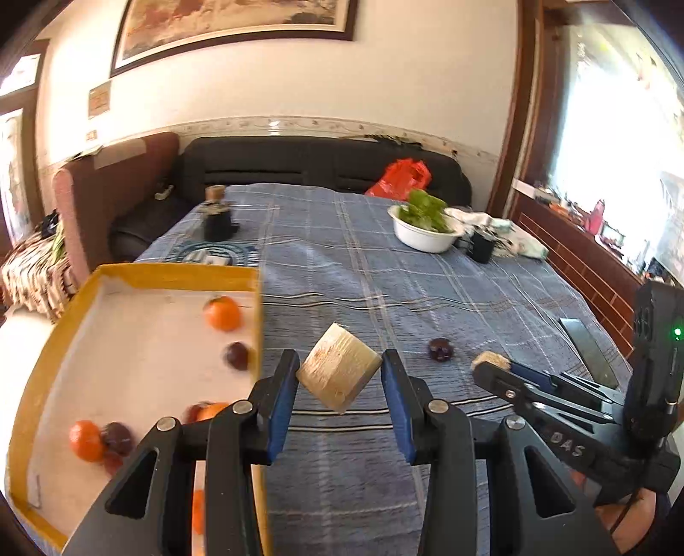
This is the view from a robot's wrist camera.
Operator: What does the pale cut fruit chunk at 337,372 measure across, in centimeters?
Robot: 2.7 cm
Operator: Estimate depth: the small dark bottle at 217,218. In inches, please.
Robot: 15.8 in
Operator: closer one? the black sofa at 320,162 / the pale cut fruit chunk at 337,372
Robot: the pale cut fruit chunk
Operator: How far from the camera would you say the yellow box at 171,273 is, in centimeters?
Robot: 27.0 cm
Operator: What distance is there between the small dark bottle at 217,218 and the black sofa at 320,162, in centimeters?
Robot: 116.7 cm
